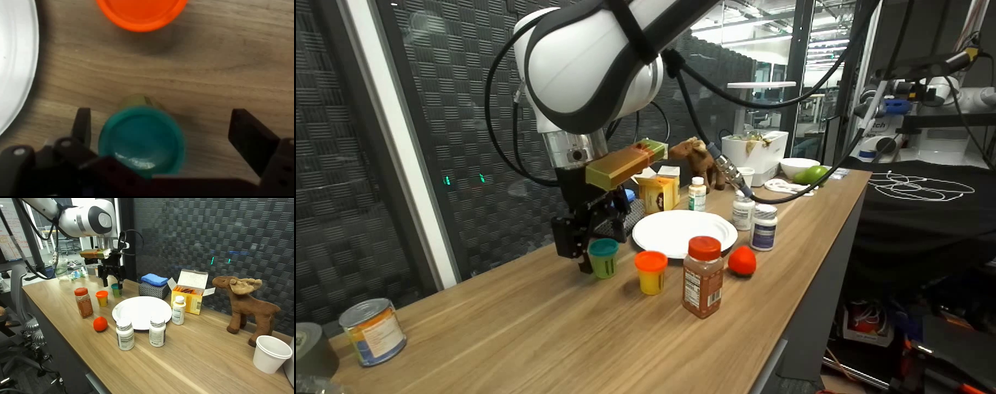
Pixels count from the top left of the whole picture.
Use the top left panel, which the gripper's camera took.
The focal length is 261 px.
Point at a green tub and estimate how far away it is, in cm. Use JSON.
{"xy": [142, 141], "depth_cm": 15.6}
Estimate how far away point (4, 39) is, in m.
0.199
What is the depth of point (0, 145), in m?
0.223
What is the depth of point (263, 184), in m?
0.083
